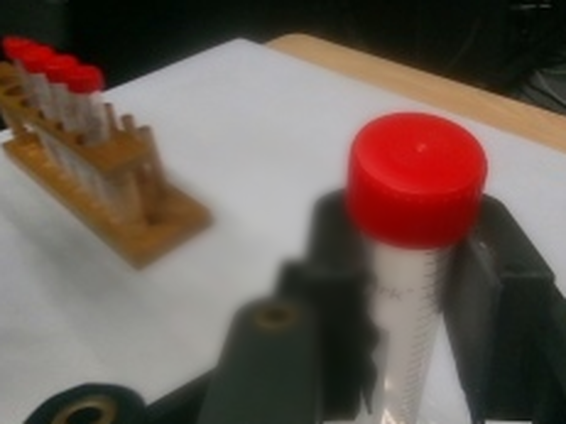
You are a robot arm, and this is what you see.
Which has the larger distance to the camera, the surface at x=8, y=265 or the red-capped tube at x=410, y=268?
the surface at x=8, y=265
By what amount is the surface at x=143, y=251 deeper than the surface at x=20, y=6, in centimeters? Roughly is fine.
11 centimeters
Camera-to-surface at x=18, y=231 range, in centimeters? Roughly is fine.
44 centimeters
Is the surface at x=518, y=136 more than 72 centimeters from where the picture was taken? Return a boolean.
false
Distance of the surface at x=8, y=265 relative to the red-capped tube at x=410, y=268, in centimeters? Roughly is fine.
40 centimeters
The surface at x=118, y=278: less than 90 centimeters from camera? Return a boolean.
true
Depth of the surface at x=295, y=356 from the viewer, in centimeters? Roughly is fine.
6 centimeters
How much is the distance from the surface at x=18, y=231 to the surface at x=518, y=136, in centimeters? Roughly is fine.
45 centimeters
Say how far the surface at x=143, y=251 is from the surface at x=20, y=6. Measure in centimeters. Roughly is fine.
17 centimeters
